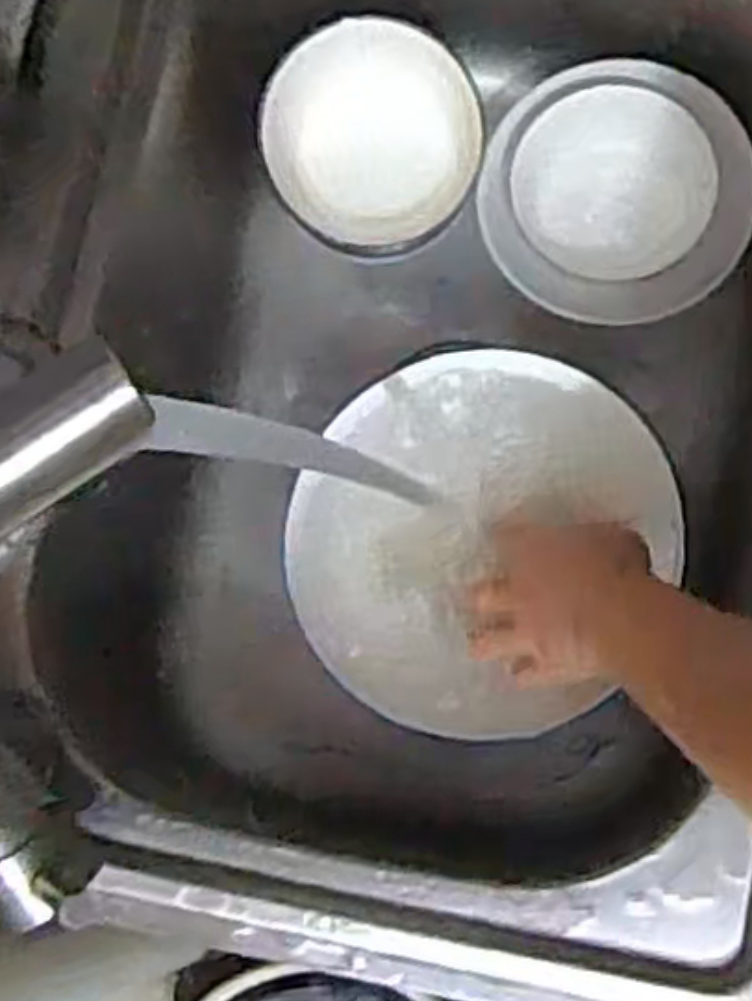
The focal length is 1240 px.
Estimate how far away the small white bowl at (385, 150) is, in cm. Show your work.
Endpoints: (373, 16), (374, 256)
Real size ≈ 12.9 cm
Size in the image = sqrt((374 - 373)^2 + (256 - 16)^2) = 240 px
Distance = focal length * real size / size in the image = 1240 * 12.9 / 240 = 66.7 cm
